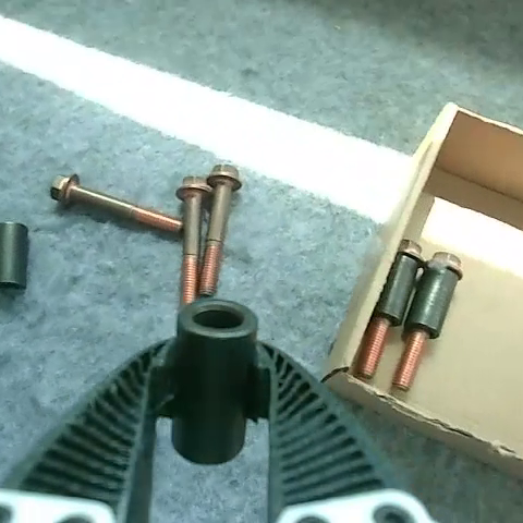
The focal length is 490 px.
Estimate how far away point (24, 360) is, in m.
0.244
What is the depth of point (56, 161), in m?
0.288
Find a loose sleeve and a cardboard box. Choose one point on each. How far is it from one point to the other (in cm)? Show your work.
Loose sleeve: pixel (10, 256), depth ≈ 25.0 cm
Cardboard box: pixel (455, 437), depth ≈ 20.0 cm
Offset across the image ≈ 21.7 cm
Depth offset = 25.0 − 20.0 = 5.0 cm
Straight-line distance = √(offset across the image² + depth offset²) = √(21.7² + 5.0²) = 22.3 cm
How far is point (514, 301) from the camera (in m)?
0.264
